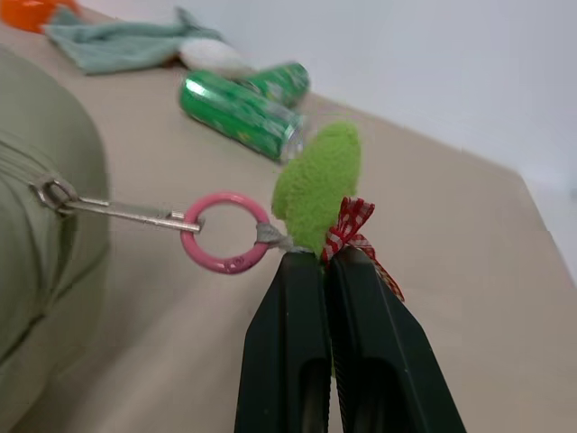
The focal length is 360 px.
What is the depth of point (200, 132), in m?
0.406
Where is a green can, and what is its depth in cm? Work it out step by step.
Pixel: (241, 115)
Opposite edges: (231, 137), (253, 93)
Size in the image = √((253 − 231)² + (137 − 93)²) = 49 px
True size ≈ 5.4 cm
Depth = focal length × true size / size in the image = 360 × 5.4 / 49 = 39.7 cm
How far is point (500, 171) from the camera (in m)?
0.565
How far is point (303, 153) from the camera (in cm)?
10.3
